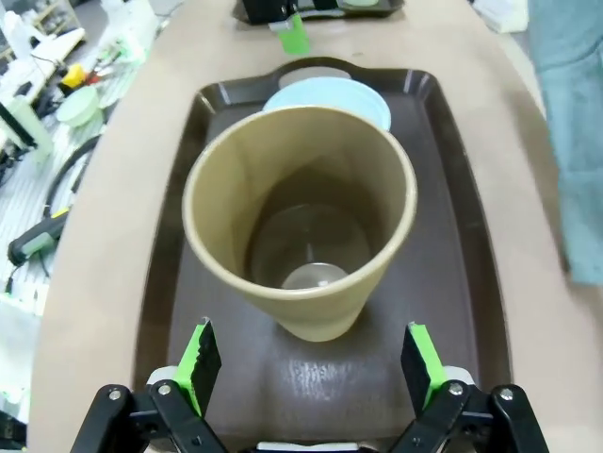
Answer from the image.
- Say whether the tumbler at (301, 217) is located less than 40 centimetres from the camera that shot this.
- Yep
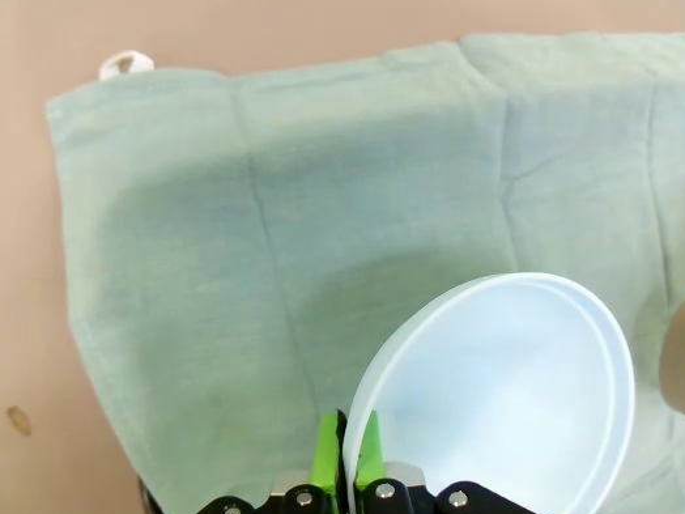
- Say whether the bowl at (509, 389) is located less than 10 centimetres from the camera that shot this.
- Nope
